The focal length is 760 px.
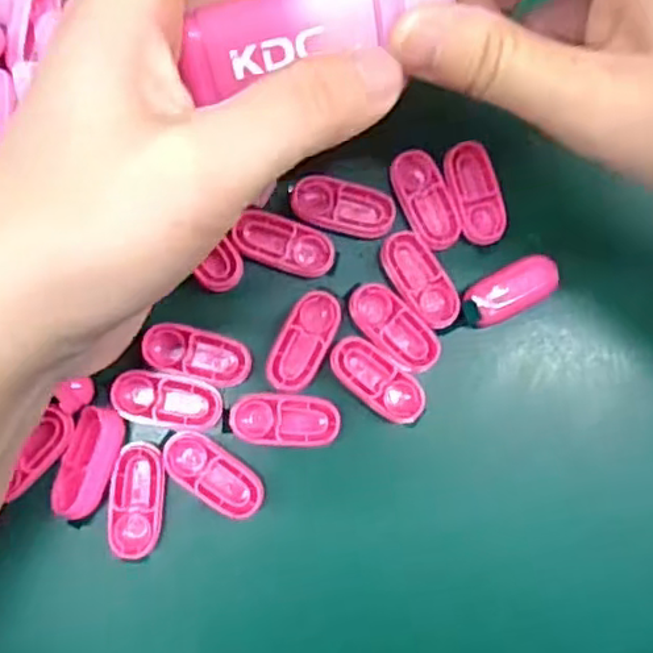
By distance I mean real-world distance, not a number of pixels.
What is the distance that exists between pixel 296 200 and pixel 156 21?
0.096 meters

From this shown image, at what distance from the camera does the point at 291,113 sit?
15.0 centimetres

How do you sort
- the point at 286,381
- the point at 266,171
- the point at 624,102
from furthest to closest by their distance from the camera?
the point at 286,381 → the point at 624,102 → the point at 266,171

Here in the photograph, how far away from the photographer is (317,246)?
9.72 inches

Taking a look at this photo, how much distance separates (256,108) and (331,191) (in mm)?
105

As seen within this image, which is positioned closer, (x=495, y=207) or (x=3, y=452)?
(x=3, y=452)

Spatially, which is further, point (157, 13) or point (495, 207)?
point (495, 207)

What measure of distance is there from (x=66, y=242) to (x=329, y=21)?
0.276ft

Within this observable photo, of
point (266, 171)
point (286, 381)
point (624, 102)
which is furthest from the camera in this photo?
point (286, 381)

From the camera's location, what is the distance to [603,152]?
0.179 meters

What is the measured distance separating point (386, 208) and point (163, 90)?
10.7cm

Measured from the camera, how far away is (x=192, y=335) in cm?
24.0

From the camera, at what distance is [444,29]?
0.591 feet

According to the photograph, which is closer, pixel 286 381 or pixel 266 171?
pixel 266 171

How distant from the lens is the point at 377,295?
24.7 cm

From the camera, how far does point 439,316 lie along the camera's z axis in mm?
249

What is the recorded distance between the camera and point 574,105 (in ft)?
0.577

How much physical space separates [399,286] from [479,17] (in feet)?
0.303

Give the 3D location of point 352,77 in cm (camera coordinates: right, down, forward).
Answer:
(0.5, -5.3, 16.0)

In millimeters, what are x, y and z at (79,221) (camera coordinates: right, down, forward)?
(-46, -20, 143)

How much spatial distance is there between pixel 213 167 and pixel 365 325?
112mm

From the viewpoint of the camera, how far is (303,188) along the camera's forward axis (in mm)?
249

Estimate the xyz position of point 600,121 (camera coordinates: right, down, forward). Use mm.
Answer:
(63, -47, 175)
